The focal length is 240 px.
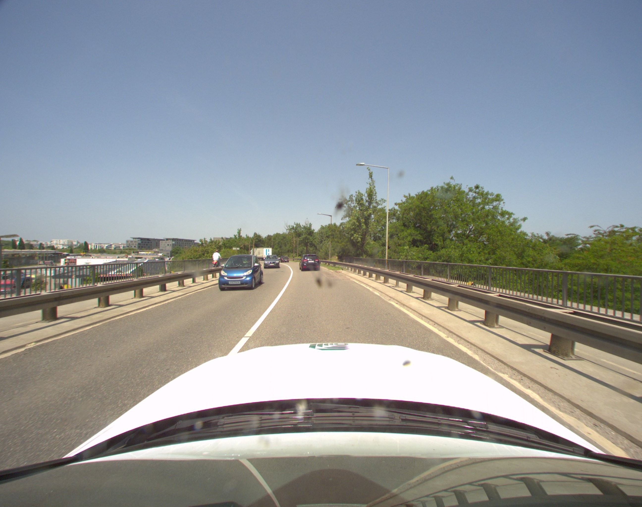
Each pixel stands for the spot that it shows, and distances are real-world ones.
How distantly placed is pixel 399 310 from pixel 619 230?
35.8 metres

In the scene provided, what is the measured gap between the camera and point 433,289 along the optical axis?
628 centimetres

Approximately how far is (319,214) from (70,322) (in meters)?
38.9

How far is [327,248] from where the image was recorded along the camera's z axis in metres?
54.6

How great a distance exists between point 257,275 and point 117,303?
5.28 meters

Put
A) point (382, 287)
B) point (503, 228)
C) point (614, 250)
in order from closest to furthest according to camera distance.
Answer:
point (382, 287) → point (503, 228) → point (614, 250)

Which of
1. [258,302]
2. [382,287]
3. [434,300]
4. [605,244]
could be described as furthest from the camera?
[605,244]

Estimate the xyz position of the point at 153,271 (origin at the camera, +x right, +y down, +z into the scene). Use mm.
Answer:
(-9313, 1017, 13000)

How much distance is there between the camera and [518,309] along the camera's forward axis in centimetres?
371

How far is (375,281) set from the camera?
1195 centimetres

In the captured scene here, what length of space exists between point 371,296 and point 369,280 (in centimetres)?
422

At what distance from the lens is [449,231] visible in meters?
22.0

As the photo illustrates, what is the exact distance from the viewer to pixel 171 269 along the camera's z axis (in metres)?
14.9

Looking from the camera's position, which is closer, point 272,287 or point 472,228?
point 272,287

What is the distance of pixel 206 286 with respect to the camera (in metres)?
11.4

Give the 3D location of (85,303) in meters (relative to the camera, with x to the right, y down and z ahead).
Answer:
(-6.96, 1.48, 6.97)

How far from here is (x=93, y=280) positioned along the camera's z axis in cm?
933

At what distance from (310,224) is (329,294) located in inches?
1549

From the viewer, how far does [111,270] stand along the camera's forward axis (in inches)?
398

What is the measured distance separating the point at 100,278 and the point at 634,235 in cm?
3856

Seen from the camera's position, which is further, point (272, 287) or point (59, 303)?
point (272, 287)

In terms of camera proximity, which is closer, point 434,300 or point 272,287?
point 434,300

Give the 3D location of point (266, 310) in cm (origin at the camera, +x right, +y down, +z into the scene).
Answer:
(-159, 155, 641)
